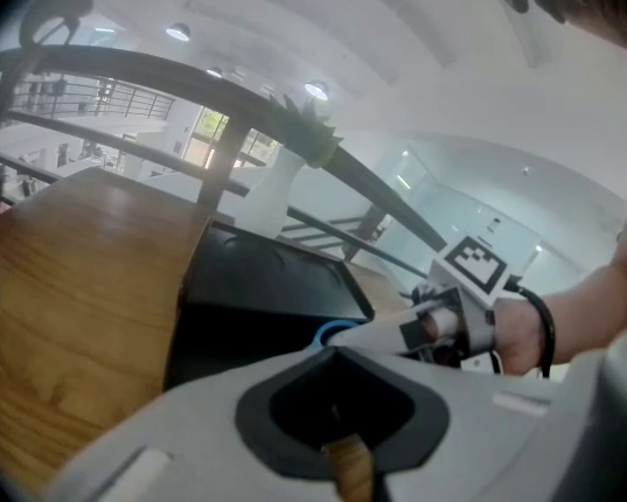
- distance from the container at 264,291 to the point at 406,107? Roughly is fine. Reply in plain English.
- The Euclidean distance from the container at 264,291 to the point at 406,107 measures 3.7 metres.
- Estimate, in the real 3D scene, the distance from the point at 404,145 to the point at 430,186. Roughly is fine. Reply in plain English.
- From the point at 404,145 to the point at 430,186 it is 1.3 metres.
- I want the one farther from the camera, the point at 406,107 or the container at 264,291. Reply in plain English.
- Of the point at 406,107 and the container at 264,291, the one with the larger depth is the point at 406,107.
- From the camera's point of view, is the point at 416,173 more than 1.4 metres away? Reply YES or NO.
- YES
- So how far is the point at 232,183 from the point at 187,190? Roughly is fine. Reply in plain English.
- The segment joining the point at 232,183 and the point at 187,190 has a length of 1.6 metres.
